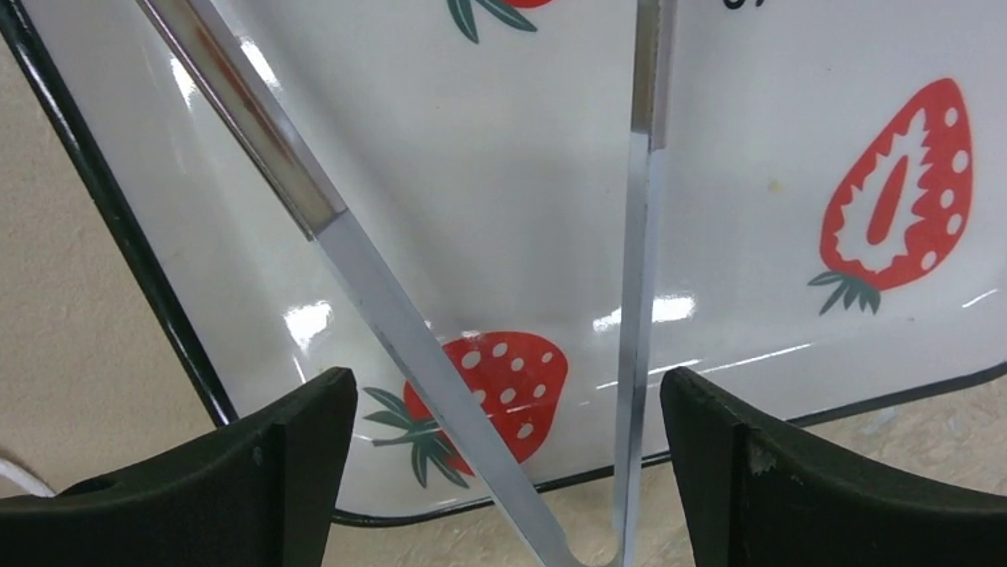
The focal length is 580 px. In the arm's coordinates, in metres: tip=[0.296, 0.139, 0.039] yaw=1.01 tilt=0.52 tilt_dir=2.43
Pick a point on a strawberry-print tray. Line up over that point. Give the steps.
Strawberry-print tray: at (862, 286)
Spot straight below the gripper: (503, 339)
Offset right in the image: about 0.112 m
Offset up in the image: about 0.013 m
Image right, in the arm's axes = (cos(yaw), sin(yaw)) = (cos(1.01), sin(1.01)) = (0.532, 0.847)
Image up, in the arm's axes = (-sin(yaw), cos(yaw)) = (-0.847, 0.532)
Move = offset right * image right + offset up * image up = 0.112 * (0.532, 0.847) + 0.013 * (-0.847, 0.532) = (0.049, 0.102) m
Goal = tip + move = (0.296, 0.139) + (0.049, 0.102) = (0.345, 0.241) m
Distance to move = sqrt(0.049^2 + 0.102^2) = 0.113 m
Lined up to begin with (within 0.02 m)? 0.113 >= 0.02, so no
